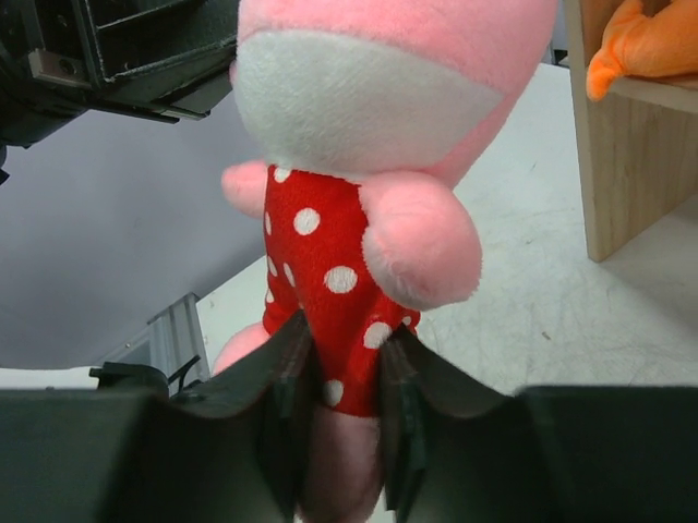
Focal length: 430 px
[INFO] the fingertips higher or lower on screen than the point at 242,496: higher
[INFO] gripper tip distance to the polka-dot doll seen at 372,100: 3 inches
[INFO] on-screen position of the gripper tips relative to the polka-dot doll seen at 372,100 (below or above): below
